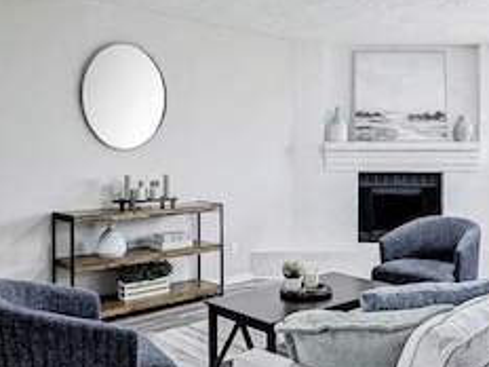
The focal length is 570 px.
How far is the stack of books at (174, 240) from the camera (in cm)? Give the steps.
Edge pixels: (150, 243), (193, 239)
Real size ~ 34.9 cm
Apparent size = sqrt((193 - 150)**2 + (243 - 239)**2) = 43 px
Distance = focal length * real size / apparent size = 570 * 34.9 / 43 = 462.6 cm
